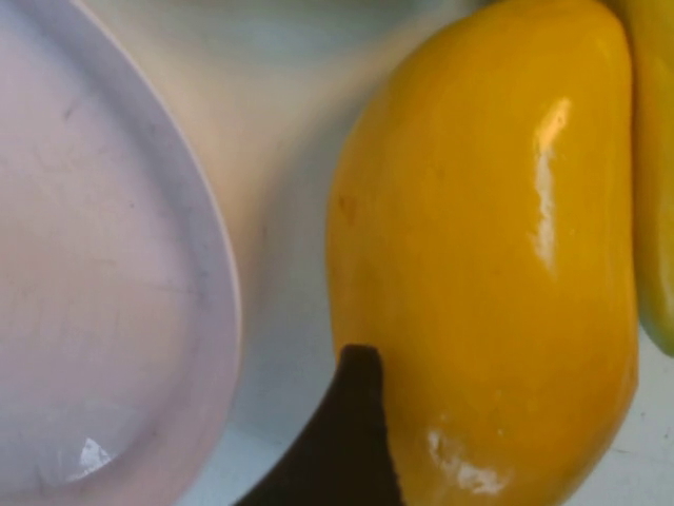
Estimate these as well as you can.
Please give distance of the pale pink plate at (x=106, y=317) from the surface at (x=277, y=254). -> Estimated: 1.9 in.
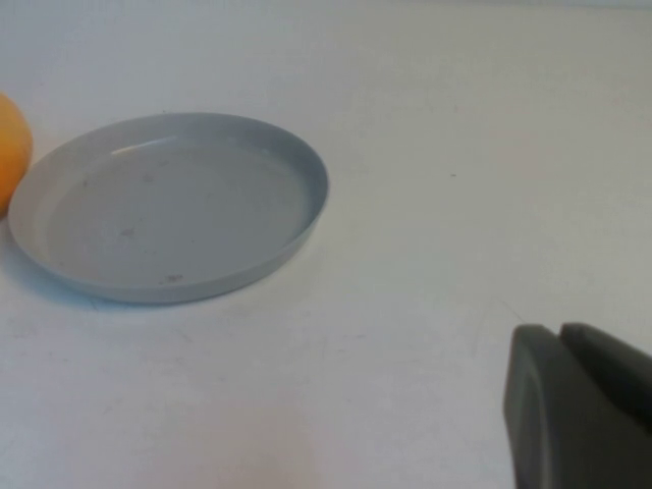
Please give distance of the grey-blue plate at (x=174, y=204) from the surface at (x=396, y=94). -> Estimated: 9.2 in.
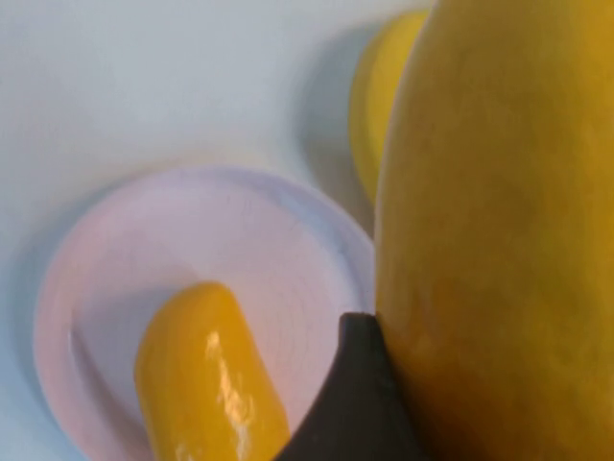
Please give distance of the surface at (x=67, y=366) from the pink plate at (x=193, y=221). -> Estimated: 3.9 in.
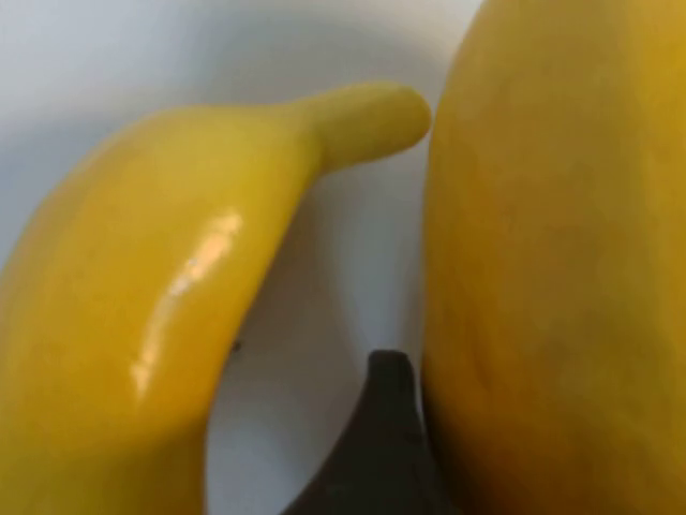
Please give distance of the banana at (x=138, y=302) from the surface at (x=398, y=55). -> Estimated: 3.1 in.
